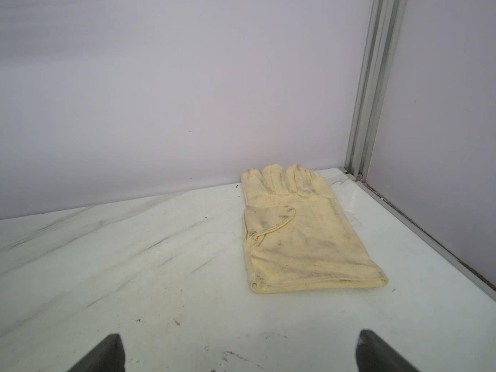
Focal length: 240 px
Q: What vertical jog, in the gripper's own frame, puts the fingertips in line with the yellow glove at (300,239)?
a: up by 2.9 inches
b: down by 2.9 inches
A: b: down by 2.9 inches
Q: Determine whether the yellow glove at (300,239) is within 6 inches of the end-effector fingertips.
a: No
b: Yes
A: a: No
